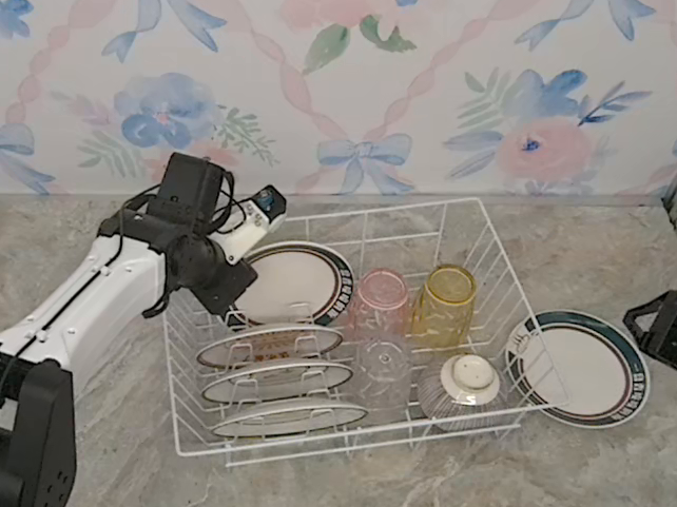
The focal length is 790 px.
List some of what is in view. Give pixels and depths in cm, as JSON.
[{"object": "clear glass cup", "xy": [211, 505], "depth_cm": 92.1}]
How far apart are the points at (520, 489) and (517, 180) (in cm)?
52.5
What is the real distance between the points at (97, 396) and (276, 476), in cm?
25.4
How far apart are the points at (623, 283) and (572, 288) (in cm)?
8.0
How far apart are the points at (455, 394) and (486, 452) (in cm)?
8.7
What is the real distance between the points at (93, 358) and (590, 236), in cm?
86.3
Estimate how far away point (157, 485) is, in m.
0.938
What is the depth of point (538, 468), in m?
0.951
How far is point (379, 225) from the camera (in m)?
1.208
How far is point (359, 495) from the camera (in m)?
0.929
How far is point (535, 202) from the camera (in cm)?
126.2
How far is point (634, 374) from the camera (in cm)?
102.0
